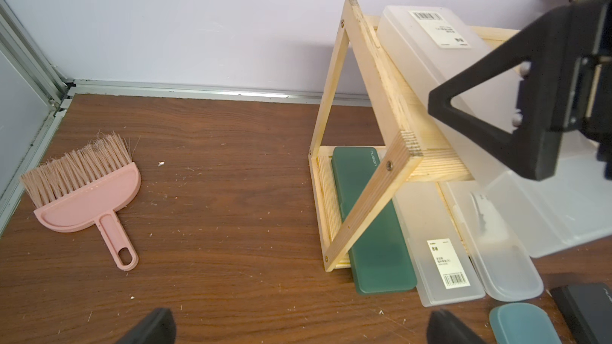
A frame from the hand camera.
required TCP move to reach the teal case at (526, 340) = right 276 millimeters, down 229 millimeters, forward 123 millimeters
the dark green case at (384, 257) left-right relation to gripper = right
the dark green case at (384, 257) depth along approach from the fingertips = 165 millimeters
the pink brush at (89, 195) offset from gripper (L/R) = left 283 millimeters
